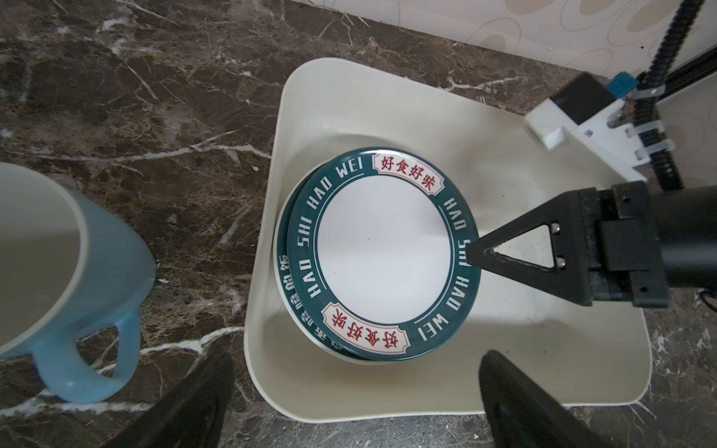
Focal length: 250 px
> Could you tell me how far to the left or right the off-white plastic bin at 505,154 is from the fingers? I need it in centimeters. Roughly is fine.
19 right
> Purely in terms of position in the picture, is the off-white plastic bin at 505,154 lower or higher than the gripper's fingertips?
higher
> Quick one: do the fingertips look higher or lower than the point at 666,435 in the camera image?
higher
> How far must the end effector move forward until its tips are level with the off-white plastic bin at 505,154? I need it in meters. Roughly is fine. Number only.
0.25
